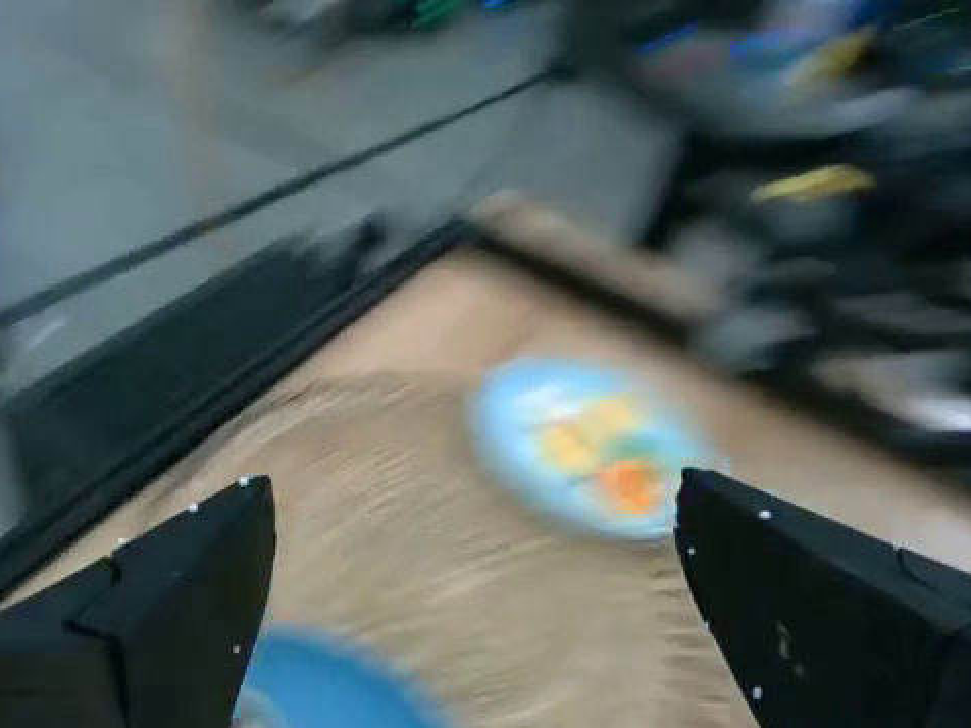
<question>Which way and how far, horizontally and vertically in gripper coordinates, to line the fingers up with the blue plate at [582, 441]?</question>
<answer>right: 11.6 cm, down: 15.7 cm</answer>
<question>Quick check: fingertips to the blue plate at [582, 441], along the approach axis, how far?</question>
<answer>34.3 cm</answer>
